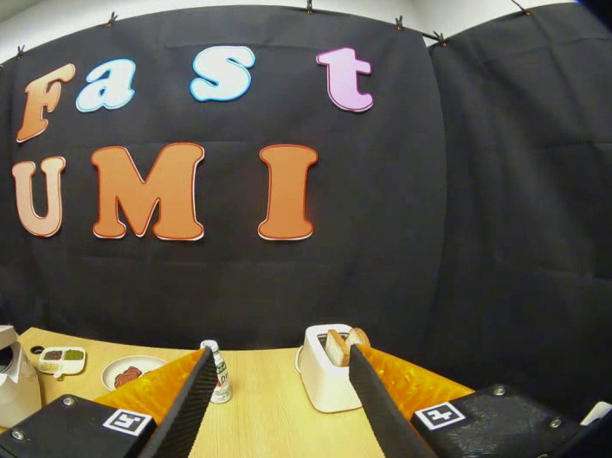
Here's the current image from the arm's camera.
the depth at pixel (124, 348)? 64.1 cm
the depth at pixel (439, 301)? 84.6 cm
the depth at pixel (409, 39)? 78.5 cm
the depth at pixel (294, 237)? 80.2 cm
the depth at pixel (389, 163)? 82.9 cm
the depth at pixel (335, 356)? 47.9 cm
